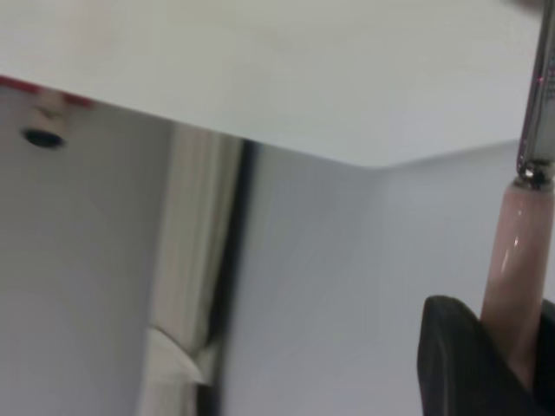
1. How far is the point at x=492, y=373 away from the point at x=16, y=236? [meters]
It's about 1.501 m.
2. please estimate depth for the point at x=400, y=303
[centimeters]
About 58.1 cm.
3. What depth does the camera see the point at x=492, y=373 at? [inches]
Roughly 3.6 in from the viewpoint.
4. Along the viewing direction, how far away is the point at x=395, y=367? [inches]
About 22.6 in from the camera.
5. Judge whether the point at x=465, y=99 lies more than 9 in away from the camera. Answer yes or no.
yes
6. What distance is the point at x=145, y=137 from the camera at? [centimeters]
I'd estimate 152.1 cm.
